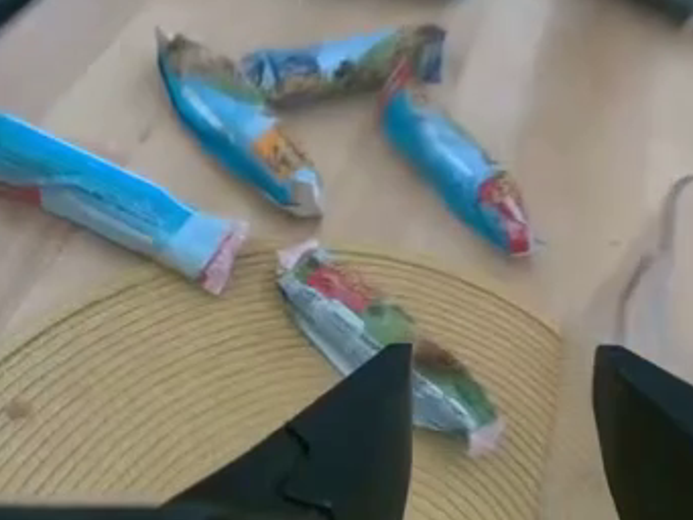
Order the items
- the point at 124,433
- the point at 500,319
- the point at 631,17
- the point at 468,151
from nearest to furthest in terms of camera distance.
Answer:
the point at 124,433
the point at 500,319
the point at 468,151
the point at 631,17

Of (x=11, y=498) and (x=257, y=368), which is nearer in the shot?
(x=11, y=498)

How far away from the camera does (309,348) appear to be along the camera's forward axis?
0.30 metres

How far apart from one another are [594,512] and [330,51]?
0.28m

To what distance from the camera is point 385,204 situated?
0.36 meters

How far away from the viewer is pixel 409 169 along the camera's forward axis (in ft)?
1.24

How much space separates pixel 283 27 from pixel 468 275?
19.7cm

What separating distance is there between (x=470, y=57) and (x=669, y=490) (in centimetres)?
40.9

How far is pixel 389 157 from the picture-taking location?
378 mm

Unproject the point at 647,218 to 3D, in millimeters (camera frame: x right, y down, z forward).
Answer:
(194, -27, 401)

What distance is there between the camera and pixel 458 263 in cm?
34.8

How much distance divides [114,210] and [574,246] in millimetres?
245

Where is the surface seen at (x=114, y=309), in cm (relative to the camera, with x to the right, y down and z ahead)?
(-9.6, 2.1, 29.5)

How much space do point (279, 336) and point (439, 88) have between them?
20.8cm

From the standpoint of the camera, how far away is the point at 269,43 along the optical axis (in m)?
0.41

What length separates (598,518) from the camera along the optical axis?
0.936ft

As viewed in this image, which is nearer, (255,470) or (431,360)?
(255,470)

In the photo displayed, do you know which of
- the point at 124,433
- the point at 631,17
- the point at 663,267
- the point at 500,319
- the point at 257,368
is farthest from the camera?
the point at 631,17

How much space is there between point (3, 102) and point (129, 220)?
0.10 m

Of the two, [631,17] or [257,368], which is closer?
[257,368]

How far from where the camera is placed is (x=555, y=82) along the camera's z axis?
1.483 feet

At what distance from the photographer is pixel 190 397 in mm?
280

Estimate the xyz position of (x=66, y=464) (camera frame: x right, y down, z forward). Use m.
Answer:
(-0.102, 0.076, 0.257)
